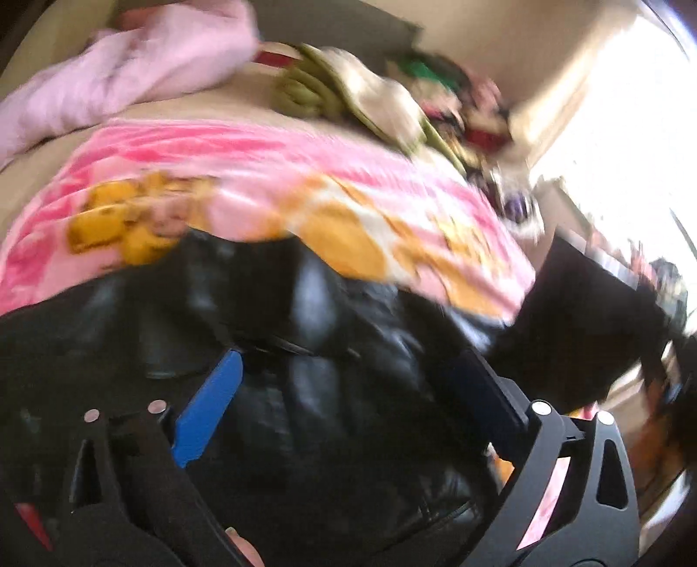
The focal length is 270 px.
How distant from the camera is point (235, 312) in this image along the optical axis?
0.21 metres

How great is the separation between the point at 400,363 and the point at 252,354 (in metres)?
0.14

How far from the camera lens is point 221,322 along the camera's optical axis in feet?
0.65

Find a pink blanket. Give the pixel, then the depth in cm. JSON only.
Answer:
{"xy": [244, 175], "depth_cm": 35.8}

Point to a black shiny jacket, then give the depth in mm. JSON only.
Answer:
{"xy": [305, 349], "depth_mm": 223}

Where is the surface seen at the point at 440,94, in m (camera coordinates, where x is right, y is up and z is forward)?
(0.534, 1.055, 1.216)

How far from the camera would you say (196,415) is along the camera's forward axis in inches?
2.65

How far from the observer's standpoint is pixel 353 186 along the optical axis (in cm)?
45.7

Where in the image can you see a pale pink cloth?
(131, 70)

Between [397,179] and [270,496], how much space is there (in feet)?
1.94

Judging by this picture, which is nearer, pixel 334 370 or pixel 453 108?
pixel 334 370

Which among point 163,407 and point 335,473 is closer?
point 163,407

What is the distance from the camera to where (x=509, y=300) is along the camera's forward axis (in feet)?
1.45

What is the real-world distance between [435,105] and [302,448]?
5.380ft

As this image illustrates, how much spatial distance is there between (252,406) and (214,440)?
0.04 metres

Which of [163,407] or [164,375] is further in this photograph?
[164,375]

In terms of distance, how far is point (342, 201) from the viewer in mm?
410

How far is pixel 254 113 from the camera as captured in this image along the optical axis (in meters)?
0.56

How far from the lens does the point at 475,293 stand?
414 millimetres

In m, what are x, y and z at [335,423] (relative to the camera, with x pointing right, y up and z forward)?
(-0.011, -0.123, 0.204)
